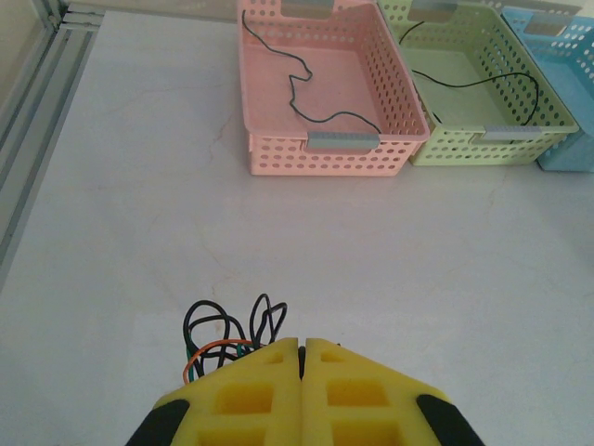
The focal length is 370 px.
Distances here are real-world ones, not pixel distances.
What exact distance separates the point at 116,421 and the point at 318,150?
1.039ft

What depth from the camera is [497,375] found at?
0.36m

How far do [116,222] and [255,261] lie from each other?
0.15m

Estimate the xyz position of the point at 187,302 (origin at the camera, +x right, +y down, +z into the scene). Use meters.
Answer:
(-0.106, 0.077, 0.354)

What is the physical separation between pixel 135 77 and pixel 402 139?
374 millimetres

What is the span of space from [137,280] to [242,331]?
117mm

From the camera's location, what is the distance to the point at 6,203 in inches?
15.34

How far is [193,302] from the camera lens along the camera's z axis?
1.162 ft

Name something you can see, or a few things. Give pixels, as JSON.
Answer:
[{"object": "thin black cable", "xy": [323, 121]}]

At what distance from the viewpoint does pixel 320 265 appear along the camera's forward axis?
0.40 m

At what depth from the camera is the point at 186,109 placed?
48.7cm

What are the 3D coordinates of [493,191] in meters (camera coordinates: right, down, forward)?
(0.265, -0.041, 0.490)

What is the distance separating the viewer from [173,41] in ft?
1.83

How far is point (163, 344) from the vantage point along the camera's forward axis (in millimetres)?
331

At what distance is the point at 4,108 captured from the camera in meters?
0.47

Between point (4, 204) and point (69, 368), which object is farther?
point (4, 204)

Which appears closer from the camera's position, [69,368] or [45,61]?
[69,368]

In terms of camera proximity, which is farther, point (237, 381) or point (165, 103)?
point (165, 103)
